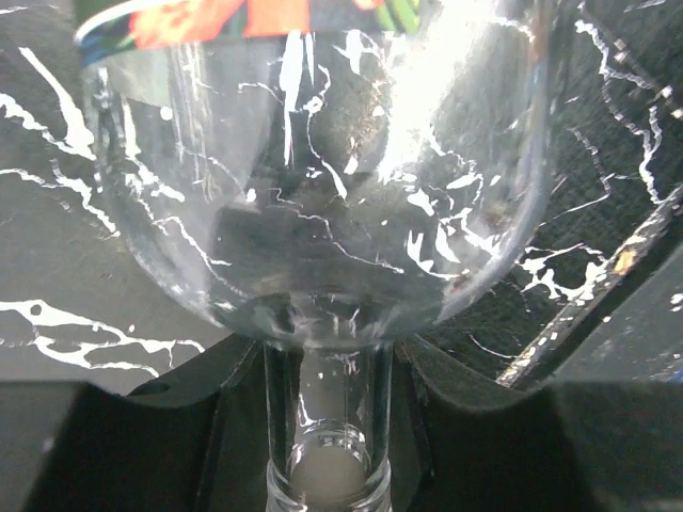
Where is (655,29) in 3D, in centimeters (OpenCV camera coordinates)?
(11.7, -8.3, 15.0)

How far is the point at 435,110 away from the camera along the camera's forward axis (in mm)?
64

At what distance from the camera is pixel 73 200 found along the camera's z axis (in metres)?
0.15

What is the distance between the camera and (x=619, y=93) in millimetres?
158

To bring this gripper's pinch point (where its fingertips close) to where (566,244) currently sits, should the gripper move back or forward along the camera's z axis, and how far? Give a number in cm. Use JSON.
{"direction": "forward", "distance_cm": 3.3}

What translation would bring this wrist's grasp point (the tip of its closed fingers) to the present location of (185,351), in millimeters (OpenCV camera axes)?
(-64, 22, 35)

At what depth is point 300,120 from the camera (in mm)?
59

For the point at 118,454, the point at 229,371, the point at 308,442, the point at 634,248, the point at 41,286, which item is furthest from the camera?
the point at 634,248

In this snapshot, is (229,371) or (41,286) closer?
(229,371)

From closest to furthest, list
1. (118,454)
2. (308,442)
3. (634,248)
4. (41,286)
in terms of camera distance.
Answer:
(118,454), (308,442), (41,286), (634,248)

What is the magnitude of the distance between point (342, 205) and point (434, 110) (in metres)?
0.02

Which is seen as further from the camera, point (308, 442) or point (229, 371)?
point (308, 442)

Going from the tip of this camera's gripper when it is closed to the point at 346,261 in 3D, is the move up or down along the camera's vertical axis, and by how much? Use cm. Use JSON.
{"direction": "up", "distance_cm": 1.8}

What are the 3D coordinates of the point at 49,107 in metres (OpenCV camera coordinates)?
(-0.097, -0.052, 0.141)

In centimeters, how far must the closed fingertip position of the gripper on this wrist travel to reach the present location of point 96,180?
9.7

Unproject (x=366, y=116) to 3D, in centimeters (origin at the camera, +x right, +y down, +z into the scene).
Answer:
(0.5, -2.1, 6.0)

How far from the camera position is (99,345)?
17.9 cm

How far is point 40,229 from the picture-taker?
0.514 ft

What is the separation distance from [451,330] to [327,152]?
151mm

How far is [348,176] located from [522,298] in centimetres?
15.5

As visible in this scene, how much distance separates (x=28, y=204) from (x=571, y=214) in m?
0.21

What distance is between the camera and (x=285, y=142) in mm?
61

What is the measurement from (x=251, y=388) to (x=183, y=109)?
0.06 meters

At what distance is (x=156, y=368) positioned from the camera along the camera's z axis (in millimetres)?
186

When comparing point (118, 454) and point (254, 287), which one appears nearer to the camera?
point (118, 454)

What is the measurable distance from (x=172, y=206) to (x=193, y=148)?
0.039ft

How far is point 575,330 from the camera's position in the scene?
8.09 inches
